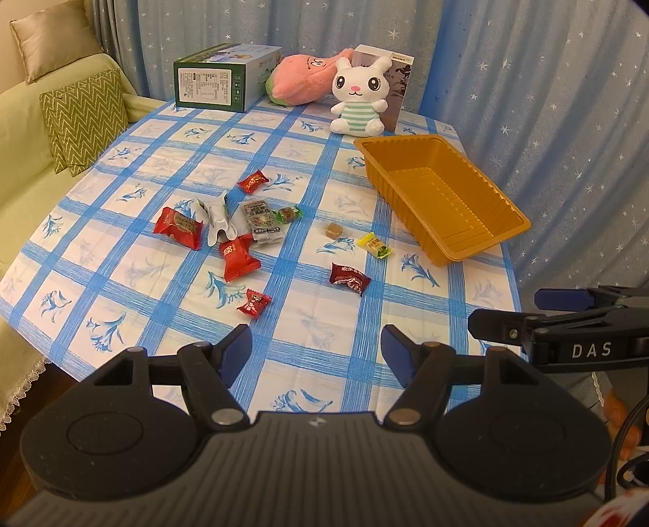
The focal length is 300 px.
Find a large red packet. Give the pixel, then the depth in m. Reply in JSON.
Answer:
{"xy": [179, 227], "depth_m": 0.370}

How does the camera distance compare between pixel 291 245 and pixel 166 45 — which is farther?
pixel 166 45

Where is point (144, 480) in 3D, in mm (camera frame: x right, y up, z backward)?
(-31, -40, -37)

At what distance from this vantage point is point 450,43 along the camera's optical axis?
63.7 centimetres

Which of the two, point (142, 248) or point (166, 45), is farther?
point (166, 45)

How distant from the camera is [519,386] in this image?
0.201 feet

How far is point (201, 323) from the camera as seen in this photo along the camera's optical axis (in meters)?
0.323

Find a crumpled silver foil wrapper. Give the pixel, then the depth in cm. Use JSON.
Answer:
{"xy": [219, 217], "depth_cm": 40.0}

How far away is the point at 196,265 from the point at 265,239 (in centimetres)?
9.9

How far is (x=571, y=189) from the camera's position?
2.307 feet

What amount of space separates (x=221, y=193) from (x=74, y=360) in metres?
0.335

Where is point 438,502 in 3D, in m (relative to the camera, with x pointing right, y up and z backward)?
(0.020, -0.041, -0.035)

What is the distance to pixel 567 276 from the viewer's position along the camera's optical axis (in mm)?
920

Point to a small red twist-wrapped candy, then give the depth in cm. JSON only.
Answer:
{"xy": [254, 304], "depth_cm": 33.0}

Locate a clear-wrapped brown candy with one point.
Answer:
(335,231)

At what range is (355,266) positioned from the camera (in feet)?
1.324

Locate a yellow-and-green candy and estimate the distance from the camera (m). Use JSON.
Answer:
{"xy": [374, 244], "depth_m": 0.417}

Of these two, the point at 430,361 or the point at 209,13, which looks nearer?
the point at 430,361

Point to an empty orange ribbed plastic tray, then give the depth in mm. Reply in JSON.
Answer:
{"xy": [485, 243], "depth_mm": 371}

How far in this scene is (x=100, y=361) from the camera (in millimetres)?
268

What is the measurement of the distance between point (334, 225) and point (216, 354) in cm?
35.2

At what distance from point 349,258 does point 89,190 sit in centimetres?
48.6

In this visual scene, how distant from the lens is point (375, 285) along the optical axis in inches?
15.24
